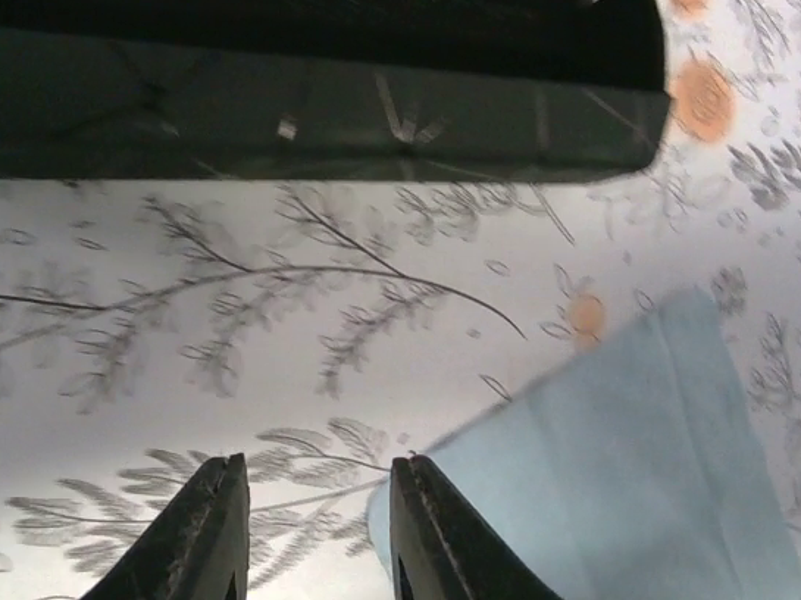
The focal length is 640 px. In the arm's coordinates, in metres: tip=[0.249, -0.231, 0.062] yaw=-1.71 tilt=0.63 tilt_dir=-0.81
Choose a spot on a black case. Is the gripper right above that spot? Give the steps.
Black case: pixel (357, 44)
Where the gripper would land: (220, 422)
Error right in the picture ≈ 0.036 m
Error up in the picture ≈ 0.091 m
Picture right, in the arm's axes = (cos(yaw), sin(yaw)) = (cos(-1.71), sin(-1.71)) = (-0.139, -0.990)
Picture up, in the arm's axes = (-sin(yaw), cos(yaw)) = (0.990, -0.139)
Move = error right · picture right + error up · picture up = 0.036 · (-0.139, -0.990) + 0.091 · (0.990, -0.139) = (0.085, -0.048) m
Goal = tip + move = (0.249, -0.231) + (0.085, -0.048) = (0.334, -0.279) m
Length of the move = √(0.085² + (-0.048)²) = 0.098 m
Lined up (within 0.02 m)? 0.098 ≥ 0.02, so no
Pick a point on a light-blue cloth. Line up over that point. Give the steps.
Light-blue cloth: pixel (609, 468)
Where the gripper would land: (220, 422)
Error right in the picture ≈ 0.120 m
Error up in the picture ≈ -0.025 m
Picture right, in the arm's axes = (cos(yaw), sin(yaw)) = (cos(-1.71), sin(-1.71)) = (-0.139, -0.990)
Picture up, in the arm's axes = (-sin(yaw), cos(yaw)) = (0.990, -0.139)
Move = error right · picture right + error up · picture up = 0.120 · (-0.139, -0.990) + (-0.025) · (0.990, -0.139) = (-0.041, -0.115) m
Goal = tip + move = (0.249, -0.231) + (-0.041, -0.115) = (0.208, -0.346) m
Length of the move = √((-0.041)² + (-0.115)²) = 0.122 m
Lined up before the move (within 0.02 m)? 0.122 ≥ 0.02, so no
